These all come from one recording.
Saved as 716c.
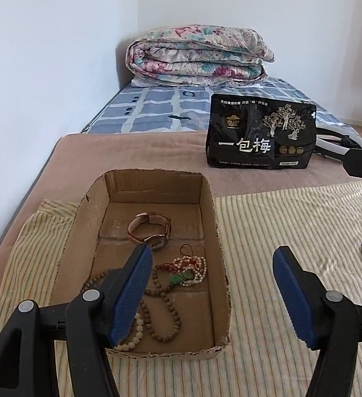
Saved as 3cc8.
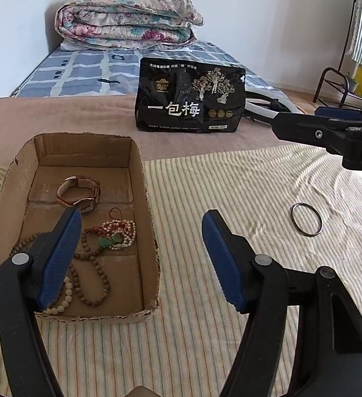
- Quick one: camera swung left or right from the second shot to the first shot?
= left
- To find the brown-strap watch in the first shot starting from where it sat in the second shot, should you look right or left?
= right
